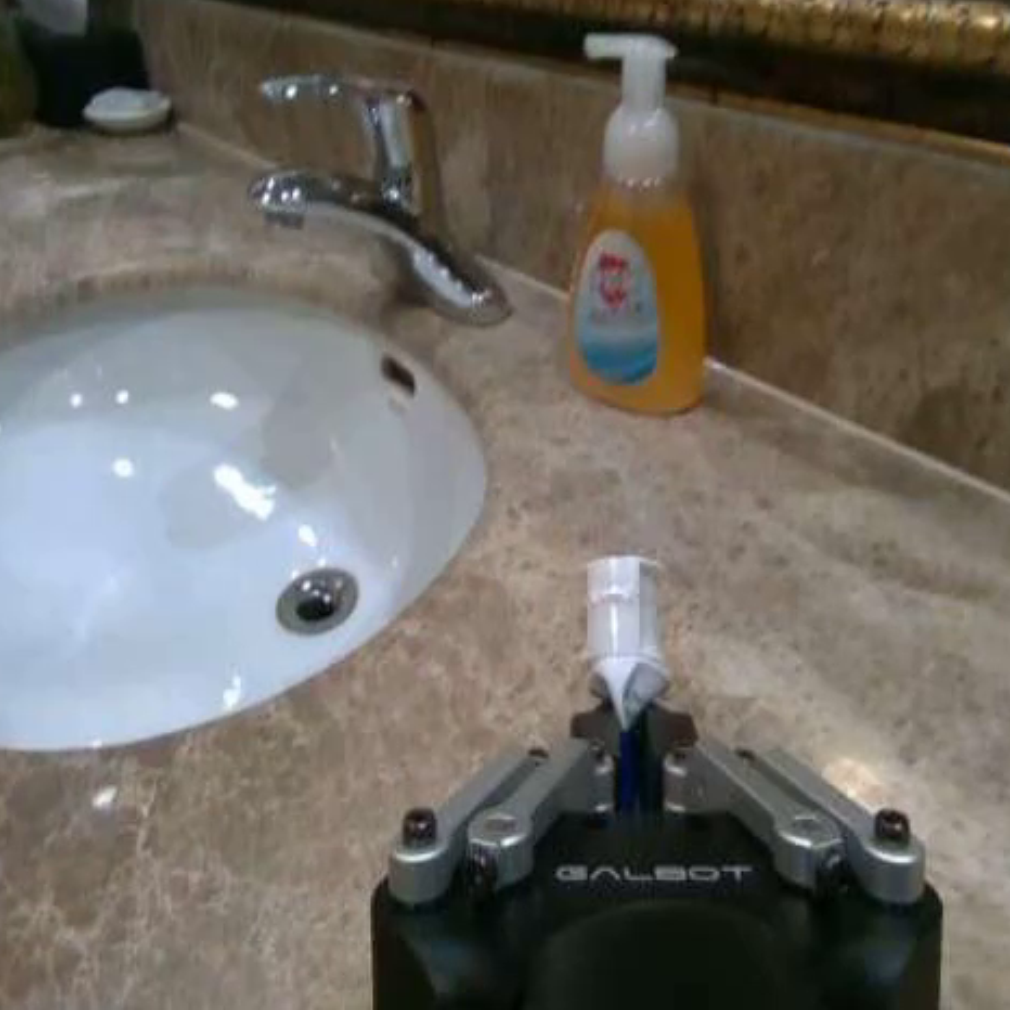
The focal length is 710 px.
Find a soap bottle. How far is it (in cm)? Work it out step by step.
Position in the image: (638, 274)
Edge pixels: (588, 224), (692, 224)
Span in the image = 692 - 588 = 104 px
Actual span ≈ 6.2 cm
Depth = focal length · actual span / span in the image = 710 · 6.2 / 104 = 42.3 cm
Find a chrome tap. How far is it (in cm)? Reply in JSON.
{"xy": [397, 202], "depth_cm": 52.4}
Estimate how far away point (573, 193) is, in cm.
55.0
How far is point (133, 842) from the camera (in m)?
0.230
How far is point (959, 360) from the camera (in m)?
0.384
